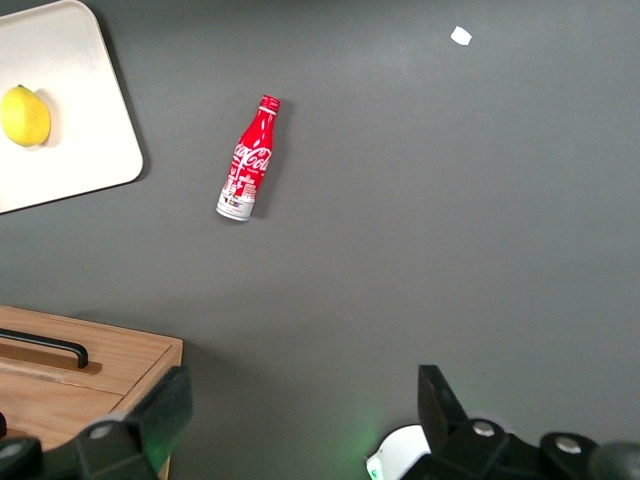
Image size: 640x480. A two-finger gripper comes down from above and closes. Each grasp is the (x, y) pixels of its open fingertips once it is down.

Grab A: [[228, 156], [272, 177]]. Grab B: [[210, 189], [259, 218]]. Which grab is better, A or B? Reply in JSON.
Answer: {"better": "A", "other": "off_balance"}

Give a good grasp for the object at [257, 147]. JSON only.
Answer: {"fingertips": [[231, 150], [275, 167]]}

